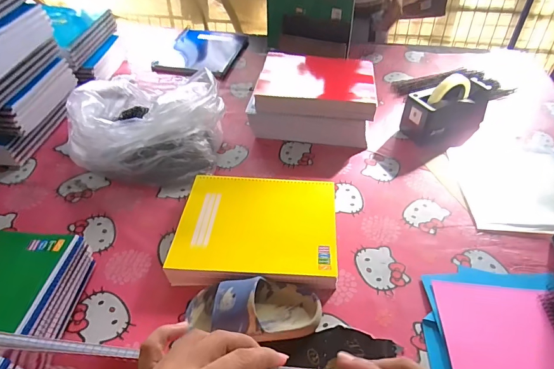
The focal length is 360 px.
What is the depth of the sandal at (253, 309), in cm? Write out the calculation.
Edge pixels: (194, 296), (320, 322)
Actual size ≈ 17.2 cm
Apparent size = √((320 − 194)² + (322 − 296)²) = 129 px
Depth = focal length × actual size ÷ apparent size = 360 × 17.2 ÷ 129 = 48.0 cm
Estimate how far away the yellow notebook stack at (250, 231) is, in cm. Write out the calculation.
Edge pixels: (163, 261), (337, 260)
Actual size ≈ 28.4 cm
Apparent size = √((337 − 163)² + (261 − 260)²) = 174 px
Depth = focal length × actual size ÷ apparent size = 360 × 28.4 ÷ 174 = 58.8 cm
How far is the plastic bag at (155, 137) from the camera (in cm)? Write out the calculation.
Edge pixels: (67, 127), (222, 127)
Actual size ≈ 30.4 cm
Apparent size = 222 − 67 = 155 px
Depth = focal length × actual size ÷ apparent size = 360 × 30.4 ÷ 155 = 70.6 cm
